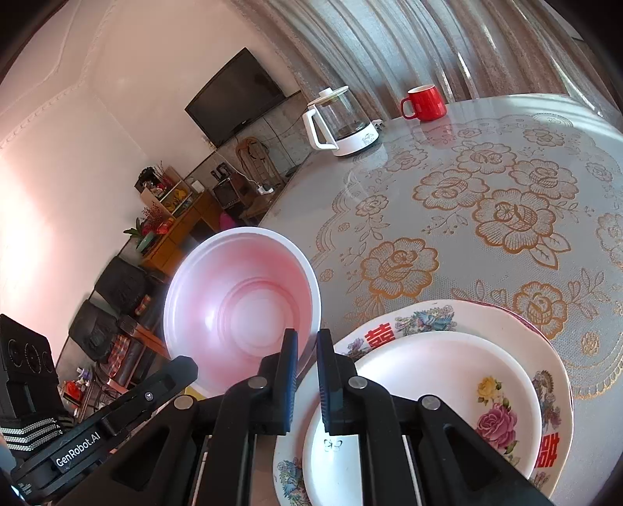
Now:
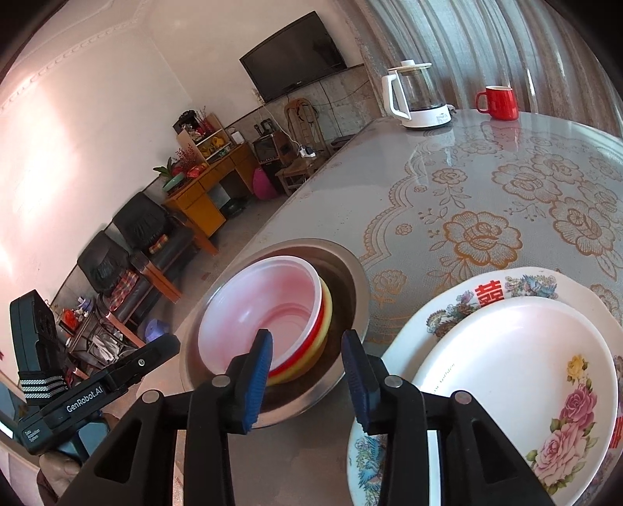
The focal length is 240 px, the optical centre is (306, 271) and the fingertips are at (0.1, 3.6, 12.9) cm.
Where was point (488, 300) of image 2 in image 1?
[379, 342]
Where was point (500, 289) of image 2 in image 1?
[390, 331]
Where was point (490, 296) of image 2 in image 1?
[380, 339]
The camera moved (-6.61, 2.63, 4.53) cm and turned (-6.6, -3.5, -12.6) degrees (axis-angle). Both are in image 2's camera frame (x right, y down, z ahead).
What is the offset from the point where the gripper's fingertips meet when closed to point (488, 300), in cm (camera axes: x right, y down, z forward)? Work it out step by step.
Same point in image 1: (379, 342)
Lens distortion: too large to triangulate
Depth by eye ≈ 12.2 cm
Right of the camera ≈ 11.9 cm
Down from the camera ≈ 1.9 cm
Offset = (right, down, depth) - fingertips = (11.9, 1.9, 12.2) - (0.1, 3.6, 12.9) = (11.8, -1.7, -0.7) cm
Would the fingertips close on that exact spot? no
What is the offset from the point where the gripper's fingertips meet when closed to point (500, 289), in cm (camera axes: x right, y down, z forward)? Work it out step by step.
Same point in image 1: (390, 331)
Lens distortion: too large to triangulate
Depth by eye ≈ 12.0 cm
Right of the camera ≈ 12.9 cm
Down from the camera ≈ 1.2 cm
Offset = (right, down, depth) - fingertips = (12.9, 1.2, 12.0) - (0.1, 3.6, 12.9) = (12.8, -2.4, -0.9) cm
Would the fingertips close on that exact spot? no
